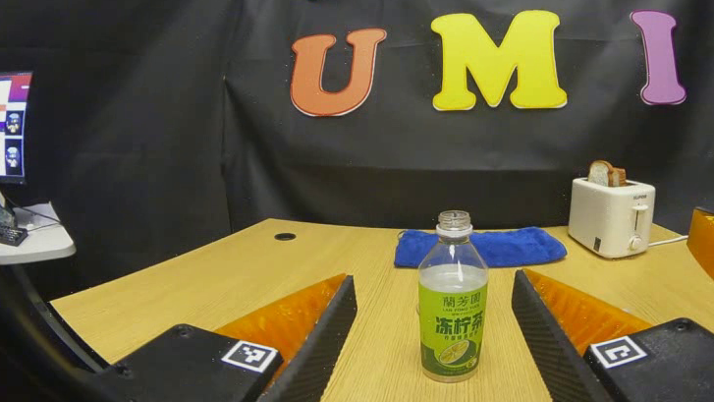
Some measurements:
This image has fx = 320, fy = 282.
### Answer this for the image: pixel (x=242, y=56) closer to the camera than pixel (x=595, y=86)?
No

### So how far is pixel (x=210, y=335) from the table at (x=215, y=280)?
In the real scene, pixel (x=210, y=335) and the table at (x=215, y=280) are separated by 47 centimetres, point to point.

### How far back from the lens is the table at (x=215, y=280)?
The table at (x=215, y=280) lies at roughly 50 centimetres from the camera.

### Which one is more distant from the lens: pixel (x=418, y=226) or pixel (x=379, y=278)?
Of pixel (x=418, y=226) and pixel (x=379, y=278), the one sitting further away is pixel (x=418, y=226).

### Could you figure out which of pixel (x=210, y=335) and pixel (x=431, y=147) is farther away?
Between pixel (x=210, y=335) and pixel (x=431, y=147), the more distant from the lens is pixel (x=431, y=147).

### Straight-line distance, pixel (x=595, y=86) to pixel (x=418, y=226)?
In the real scene, pixel (x=595, y=86) and pixel (x=418, y=226) are separated by 61 centimetres, point to point.

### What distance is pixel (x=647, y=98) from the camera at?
By my estimate, pixel (x=647, y=98) is 48 centimetres from the camera.

